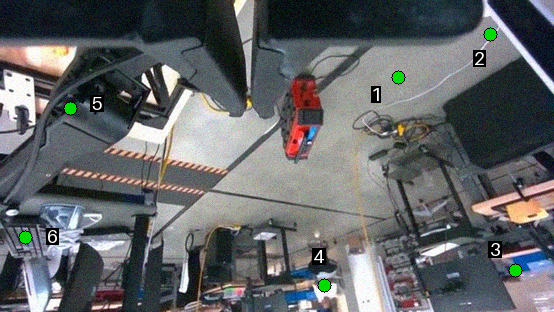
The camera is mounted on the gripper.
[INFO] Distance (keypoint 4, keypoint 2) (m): 4.47
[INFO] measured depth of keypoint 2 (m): 1.74
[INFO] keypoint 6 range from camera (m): 0.99
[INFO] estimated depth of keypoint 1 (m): 1.99
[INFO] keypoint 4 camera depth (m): 4.94
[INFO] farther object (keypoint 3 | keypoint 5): keypoint 3
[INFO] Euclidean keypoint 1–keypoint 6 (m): 2.20
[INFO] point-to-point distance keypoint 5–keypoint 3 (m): 4.97
